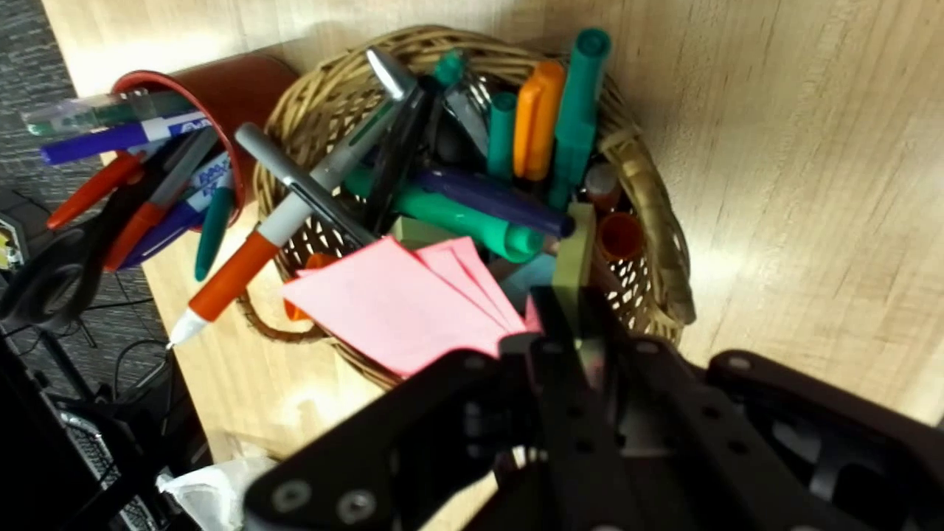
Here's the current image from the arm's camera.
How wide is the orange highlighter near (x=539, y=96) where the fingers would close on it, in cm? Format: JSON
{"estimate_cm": 1.1}
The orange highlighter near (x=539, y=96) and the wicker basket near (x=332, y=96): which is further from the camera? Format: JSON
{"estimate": "wicker basket"}
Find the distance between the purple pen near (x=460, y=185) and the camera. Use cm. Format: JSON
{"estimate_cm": 18.1}
